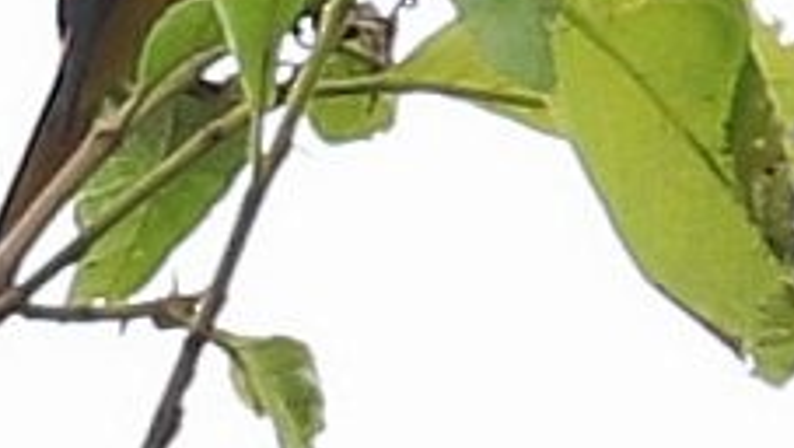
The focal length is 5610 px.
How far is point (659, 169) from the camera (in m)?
0.89
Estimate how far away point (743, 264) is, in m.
0.91
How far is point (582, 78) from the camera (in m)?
0.89
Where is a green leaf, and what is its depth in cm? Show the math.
Position in the image: (687, 162)
Opposite edges: (631, 12), (771, 379)
Span in the image = √((771 − 631)² + (379 − 12)²) = 393 px
True span ≈ 6.2 cm
Distance from the camera = focal length × true span ÷ span in the image = 5610 × 6.2 ÷ 393 = 88.5 cm
